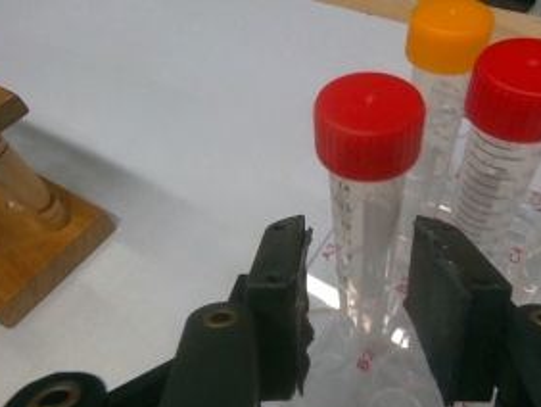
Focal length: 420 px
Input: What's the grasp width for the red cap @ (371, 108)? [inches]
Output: roughly 0.8 inches
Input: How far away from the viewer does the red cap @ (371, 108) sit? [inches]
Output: roughly 2.9 inches
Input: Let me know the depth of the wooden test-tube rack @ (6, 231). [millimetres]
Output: roughly 208 millimetres
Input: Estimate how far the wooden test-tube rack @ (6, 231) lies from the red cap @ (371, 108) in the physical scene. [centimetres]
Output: roughly 21.5 centimetres
